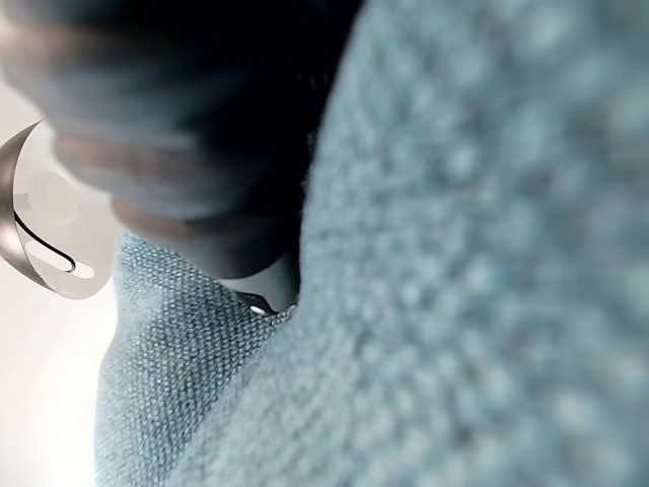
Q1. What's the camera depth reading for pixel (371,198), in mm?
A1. 62 mm

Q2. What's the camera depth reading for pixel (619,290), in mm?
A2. 42 mm

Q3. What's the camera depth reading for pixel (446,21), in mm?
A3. 48 mm

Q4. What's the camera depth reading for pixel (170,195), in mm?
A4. 69 mm

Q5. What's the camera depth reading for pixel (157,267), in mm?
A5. 109 mm

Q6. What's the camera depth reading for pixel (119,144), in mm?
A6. 63 mm

